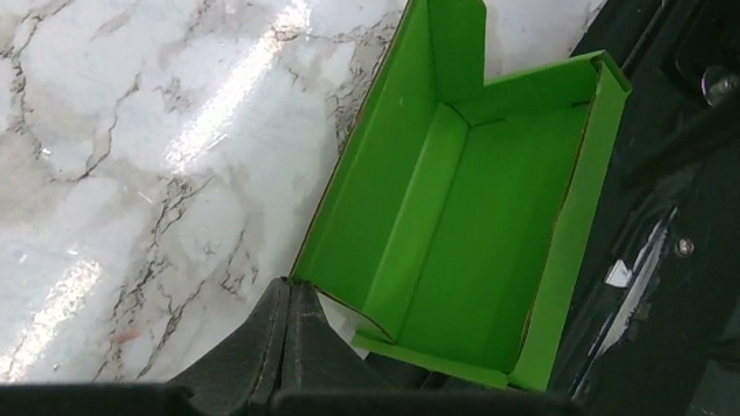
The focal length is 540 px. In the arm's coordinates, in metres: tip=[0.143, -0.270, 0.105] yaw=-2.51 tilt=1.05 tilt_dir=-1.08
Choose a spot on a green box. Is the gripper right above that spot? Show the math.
Green box: at (450, 229)
Spot straight below the gripper: (254, 301)
Offset right in the picture ≈ 0.082 m
Offset up in the picture ≈ 0.031 m
Picture right, in the arm's axes = (cos(yaw), sin(yaw)) = (cos(-2.51), sin(-2.51)) = (-0.807, -0.590)
Picture up, in the arm's axes = (-sin(yaw), cos(yaw)) = (0.590, -0.807)
Move = offset right · picture right + offset up · picture up = 0.082 · (-0.807, -0.590) + 0.031 · (0.590, -0.807) = (-0.048, -0.073) m
New position = tip + move = (0.143, -0.270) + (-0.048, -0.073) = (0.095, -0.343) m
Distance to move = √((-0.048)² + (-0.073)²) = 0.087 m
Lined up (within 0.02 m)? 0.087 ≥ 0.02, so no
